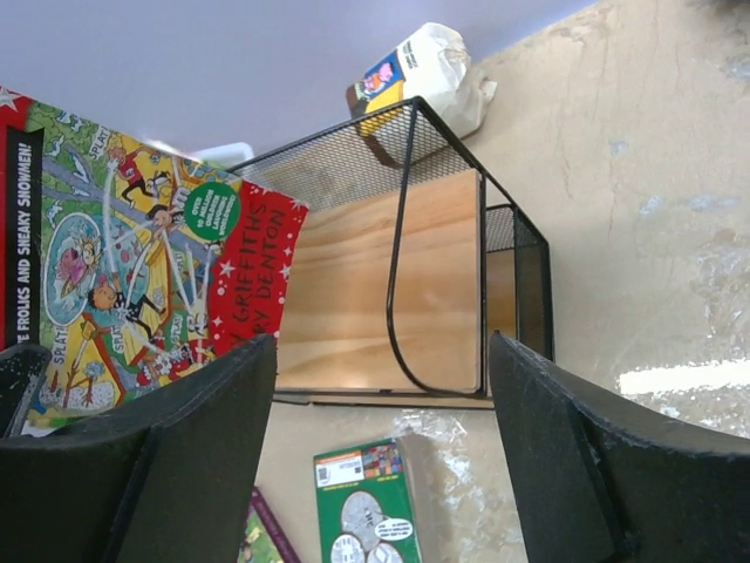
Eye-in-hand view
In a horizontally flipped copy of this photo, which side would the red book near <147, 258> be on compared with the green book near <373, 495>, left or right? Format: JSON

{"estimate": "right"}

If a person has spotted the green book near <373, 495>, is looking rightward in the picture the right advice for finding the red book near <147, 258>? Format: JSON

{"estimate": "no"}

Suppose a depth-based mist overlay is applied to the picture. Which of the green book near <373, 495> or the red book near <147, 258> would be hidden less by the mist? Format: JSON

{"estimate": "the red book"}

